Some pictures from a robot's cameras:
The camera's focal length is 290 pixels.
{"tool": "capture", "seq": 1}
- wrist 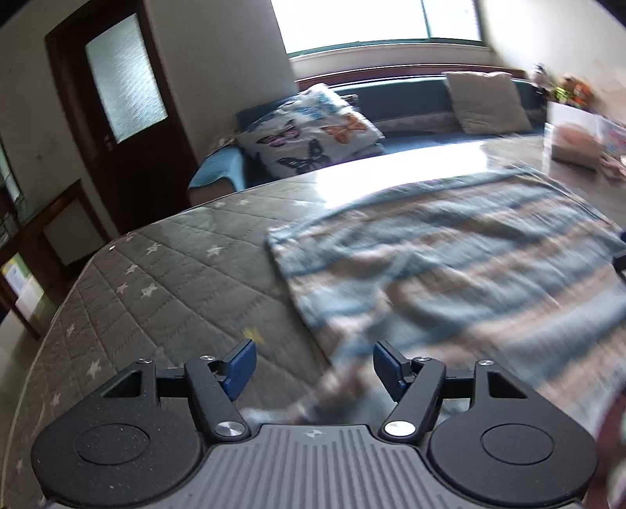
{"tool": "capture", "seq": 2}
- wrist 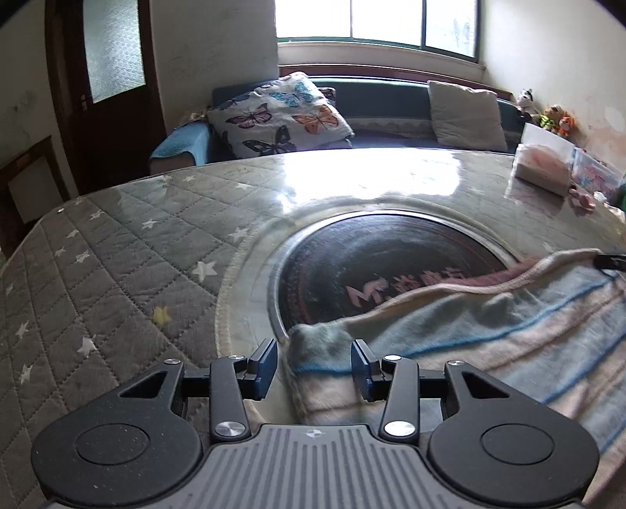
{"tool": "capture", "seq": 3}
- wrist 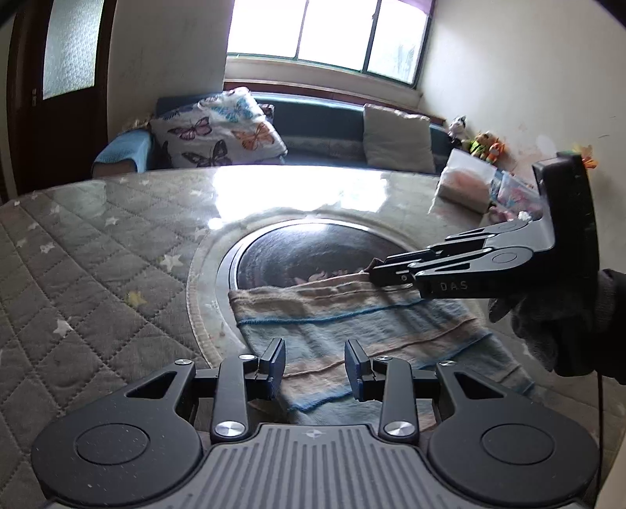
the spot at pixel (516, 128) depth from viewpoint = 169 centimeters
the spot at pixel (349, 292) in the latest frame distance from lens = 24 centimeters
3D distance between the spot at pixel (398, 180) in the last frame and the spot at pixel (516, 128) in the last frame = 201 centimeters
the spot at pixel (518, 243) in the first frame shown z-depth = 24 centimeters
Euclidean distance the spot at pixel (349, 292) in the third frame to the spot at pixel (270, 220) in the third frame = 18 centimeters
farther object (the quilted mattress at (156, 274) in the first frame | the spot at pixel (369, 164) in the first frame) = the spot at pixel (369, 164) in the first frame
